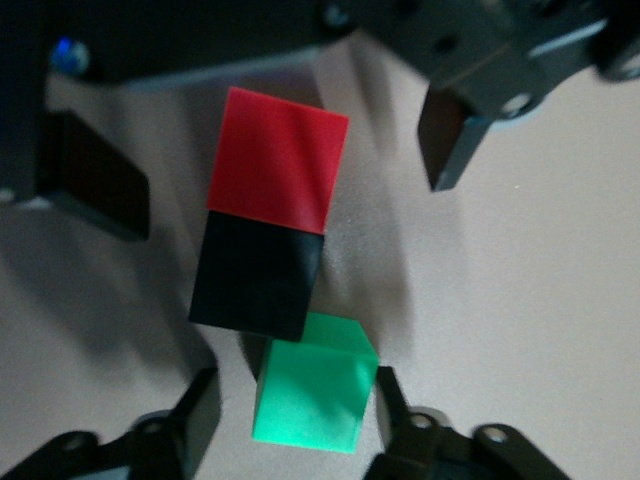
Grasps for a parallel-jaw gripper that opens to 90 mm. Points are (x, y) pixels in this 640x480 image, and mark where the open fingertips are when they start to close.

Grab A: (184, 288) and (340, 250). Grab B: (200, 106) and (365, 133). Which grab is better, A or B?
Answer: A

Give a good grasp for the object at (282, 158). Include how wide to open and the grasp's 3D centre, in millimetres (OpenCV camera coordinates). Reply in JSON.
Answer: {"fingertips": [[178, 249], [337, 275]], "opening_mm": 59, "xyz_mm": [-23, 8, 144]}

